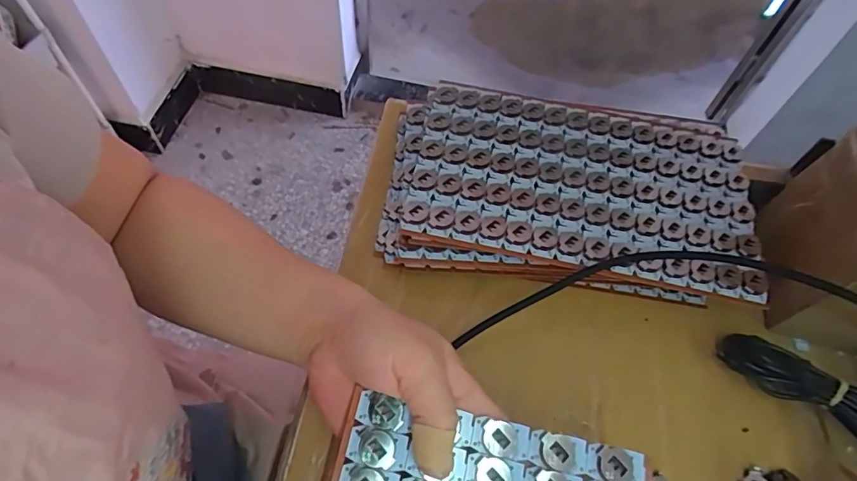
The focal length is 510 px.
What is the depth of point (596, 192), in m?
0.366
